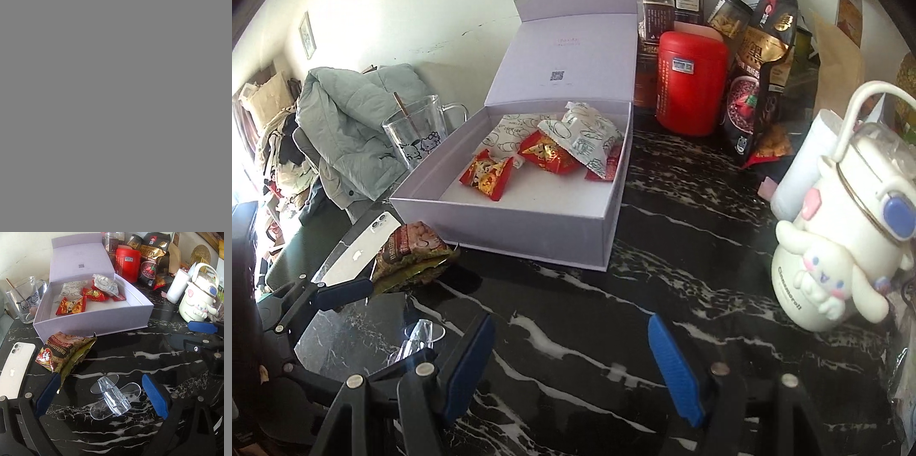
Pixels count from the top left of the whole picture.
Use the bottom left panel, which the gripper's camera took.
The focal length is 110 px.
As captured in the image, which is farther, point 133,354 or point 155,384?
point 133,354

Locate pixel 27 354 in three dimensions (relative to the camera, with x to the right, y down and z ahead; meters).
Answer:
(-0.160, 0.021, 0.152)

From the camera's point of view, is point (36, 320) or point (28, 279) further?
point (28, 279)

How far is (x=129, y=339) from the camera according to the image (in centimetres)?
20.4

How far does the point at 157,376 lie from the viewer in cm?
16.1

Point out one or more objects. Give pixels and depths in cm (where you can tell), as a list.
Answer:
- lavender box (91,324): 17.5 cm
- white phone (14,370): 12.9 cm
- clear plastic stand (110,395)
- brown snack packet (64,352): 12.5 cm
- glass mug (24,300)

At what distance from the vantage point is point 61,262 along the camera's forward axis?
10.29 inches

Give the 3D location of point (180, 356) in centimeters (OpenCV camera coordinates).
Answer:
(14.6, 2.7, 18.9)

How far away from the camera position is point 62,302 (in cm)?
22.0

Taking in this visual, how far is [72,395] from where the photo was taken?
0.133 meters

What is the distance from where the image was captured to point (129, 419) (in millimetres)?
119

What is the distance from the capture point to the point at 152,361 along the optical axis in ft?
0.587

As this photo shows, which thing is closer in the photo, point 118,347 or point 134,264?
point 118,347

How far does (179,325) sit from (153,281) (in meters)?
0.221

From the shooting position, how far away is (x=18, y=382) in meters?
0.119

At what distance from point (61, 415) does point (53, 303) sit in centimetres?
28.7

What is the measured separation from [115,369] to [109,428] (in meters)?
0.092

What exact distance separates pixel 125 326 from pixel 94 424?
179mm
